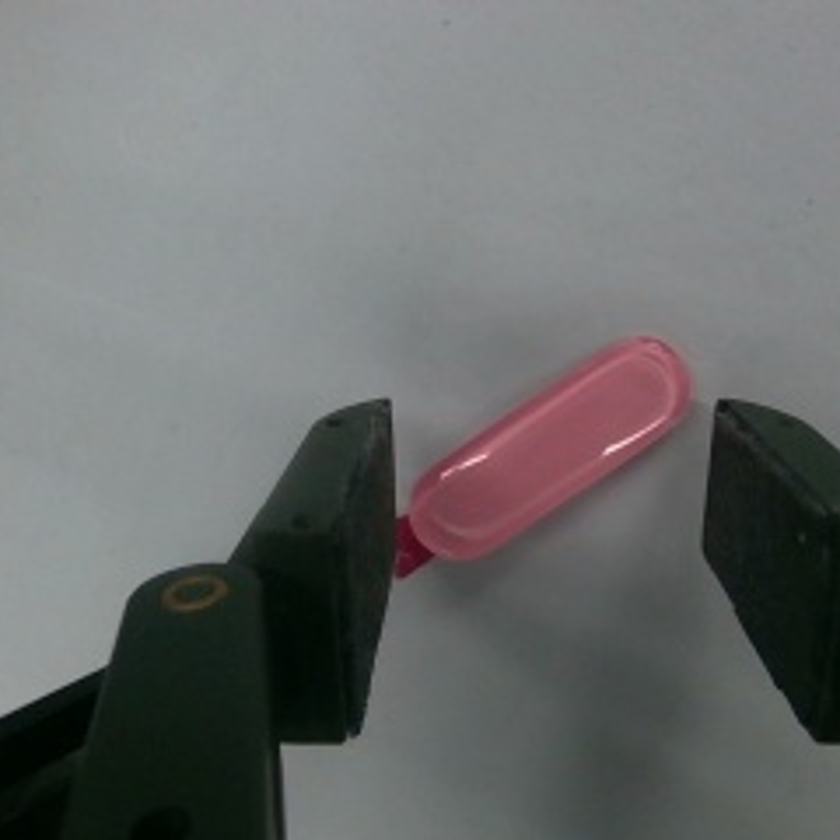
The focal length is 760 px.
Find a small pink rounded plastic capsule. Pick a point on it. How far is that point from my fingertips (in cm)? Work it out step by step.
Where the fingertips would meet: at (552, 463), depth: about 11.2 cm
Small pink rounded plastic capsule: at (579, 428), depth: about 11.1 cm
Ahead = object depth - fingertip depth = 11.1 - 11.2 = -0.1 cm
Right of the fingertips: about 0.4 cm
Down from the fingertips: about -0.5 cm
Distance = sqrt(ahead^2 + right^2 + down^2) = sqrt((-0.1)^2 + 0.4^2 + (-0.5)^2) = 0.6 cm
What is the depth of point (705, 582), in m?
0.116
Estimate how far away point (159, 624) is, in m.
0.063
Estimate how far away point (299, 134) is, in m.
0.120
